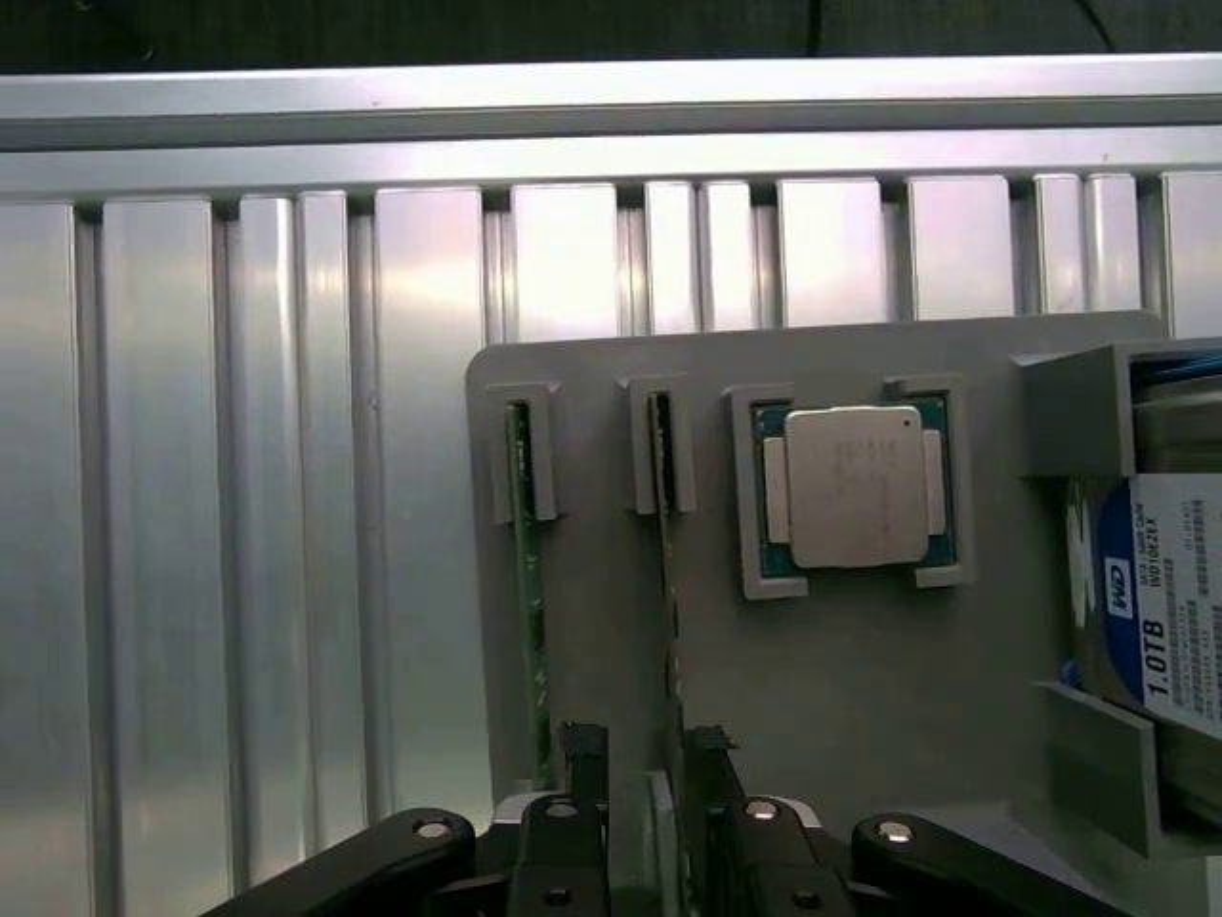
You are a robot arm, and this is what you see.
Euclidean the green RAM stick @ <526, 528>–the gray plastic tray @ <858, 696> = 10.7 centimetres
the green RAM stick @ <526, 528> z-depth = 19.3 centimetres
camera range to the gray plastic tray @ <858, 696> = 21.5 centimetres
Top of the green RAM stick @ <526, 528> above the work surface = 3.1 centimetres
